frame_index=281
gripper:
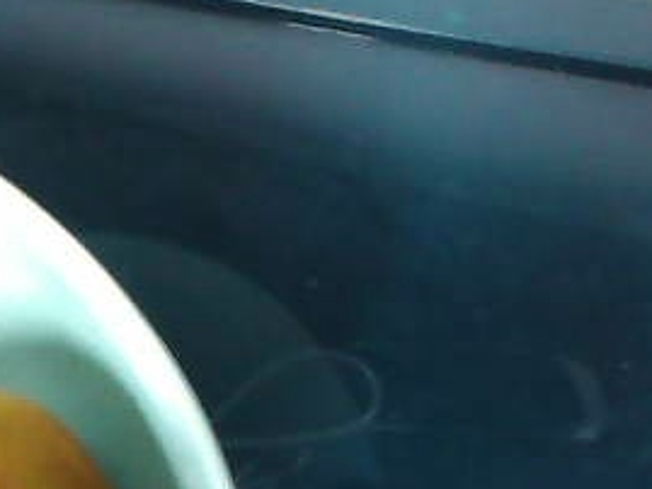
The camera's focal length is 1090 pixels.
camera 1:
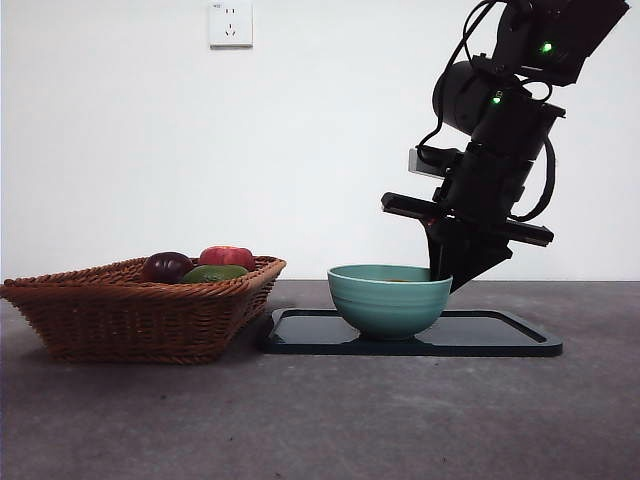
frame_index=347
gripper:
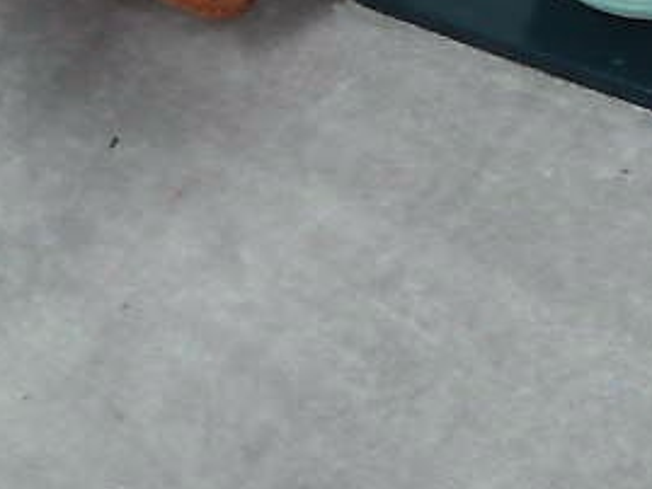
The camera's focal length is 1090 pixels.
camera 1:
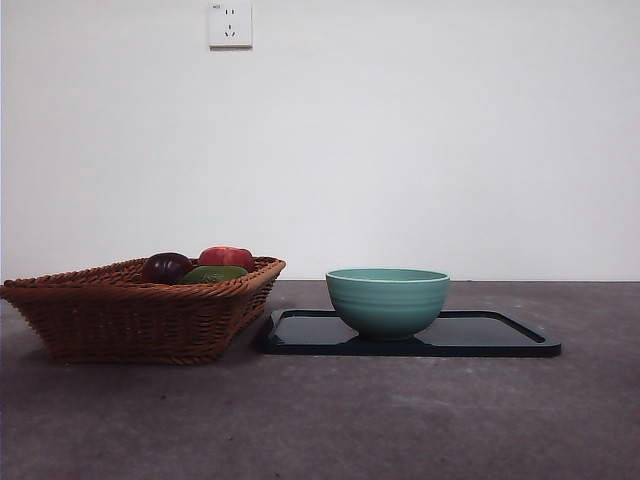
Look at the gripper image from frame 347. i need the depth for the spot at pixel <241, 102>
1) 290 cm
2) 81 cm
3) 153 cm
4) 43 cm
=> 4
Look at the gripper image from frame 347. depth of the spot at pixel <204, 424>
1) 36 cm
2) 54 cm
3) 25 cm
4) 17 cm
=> 1
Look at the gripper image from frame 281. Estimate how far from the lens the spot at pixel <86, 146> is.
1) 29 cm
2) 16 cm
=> 2
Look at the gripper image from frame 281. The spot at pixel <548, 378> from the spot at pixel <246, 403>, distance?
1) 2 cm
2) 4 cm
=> 2
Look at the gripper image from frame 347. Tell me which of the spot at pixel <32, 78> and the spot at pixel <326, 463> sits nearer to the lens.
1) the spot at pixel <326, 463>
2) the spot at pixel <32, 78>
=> 1
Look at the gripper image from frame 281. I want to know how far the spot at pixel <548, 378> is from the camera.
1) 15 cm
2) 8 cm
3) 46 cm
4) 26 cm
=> 1
